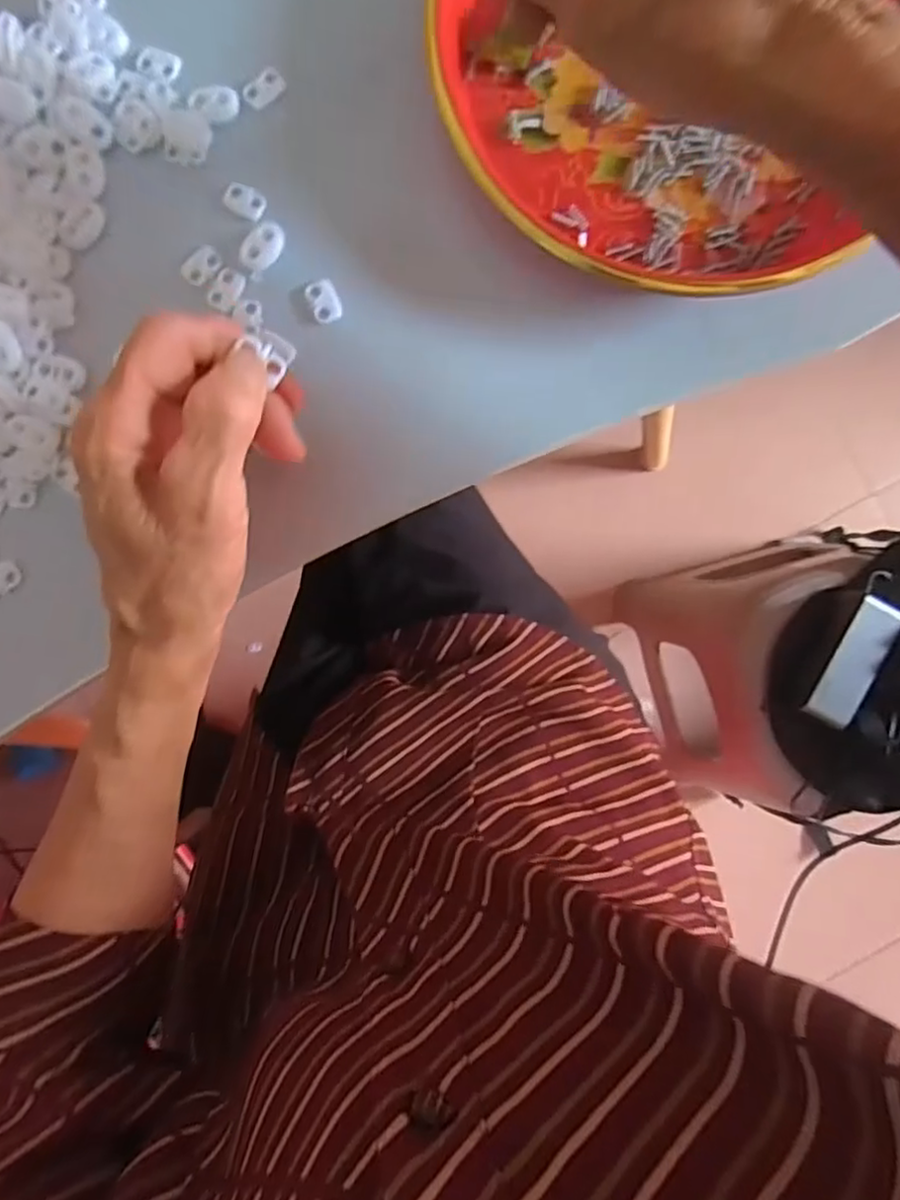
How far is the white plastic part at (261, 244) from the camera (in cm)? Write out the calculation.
Endpoints: (279, 225), (244, 268)
True span ≈ 2.4 cm
Apparent span = √((279 - 244)² + (268 - 225)²) = 55 px
Focal length ≈ 650 px
Depth = focal length × true span / apparent span = 650 × 2.4 / 55 = 28.4 cm
